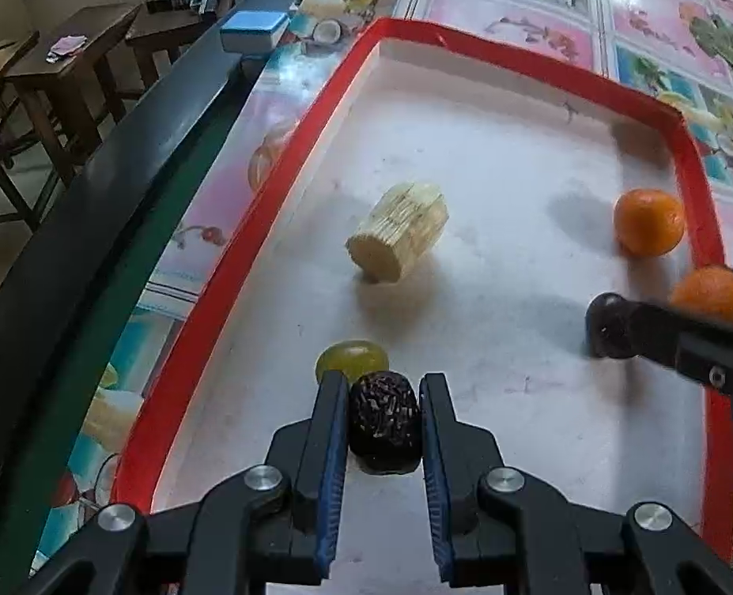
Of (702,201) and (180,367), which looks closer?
(180,367)

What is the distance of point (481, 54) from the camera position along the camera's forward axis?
0.250 metres

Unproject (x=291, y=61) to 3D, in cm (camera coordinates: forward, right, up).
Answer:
(27.0, -4.7, 14.3)

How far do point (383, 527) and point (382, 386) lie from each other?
0.208 ft

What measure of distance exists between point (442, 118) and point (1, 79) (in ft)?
4.059

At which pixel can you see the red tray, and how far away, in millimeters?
[701, 192], 200 millimeters

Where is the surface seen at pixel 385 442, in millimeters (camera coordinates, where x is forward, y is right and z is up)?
(109, 4, -34)

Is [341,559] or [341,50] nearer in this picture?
[341,559]

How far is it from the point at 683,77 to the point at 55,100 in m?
1.403

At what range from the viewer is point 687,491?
0.488 feet

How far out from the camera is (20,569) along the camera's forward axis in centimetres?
13.6

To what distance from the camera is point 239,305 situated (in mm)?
188

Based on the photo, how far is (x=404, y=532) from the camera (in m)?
0.147

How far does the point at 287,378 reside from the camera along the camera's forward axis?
174 mm

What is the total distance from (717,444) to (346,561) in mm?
140

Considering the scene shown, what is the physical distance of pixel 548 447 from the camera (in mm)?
161

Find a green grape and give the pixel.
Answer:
(351, 358)

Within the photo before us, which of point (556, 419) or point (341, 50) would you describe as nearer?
point (556, 419)

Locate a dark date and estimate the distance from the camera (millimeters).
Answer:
(384, 420), 110 millimeters

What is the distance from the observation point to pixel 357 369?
15.5 centimetres
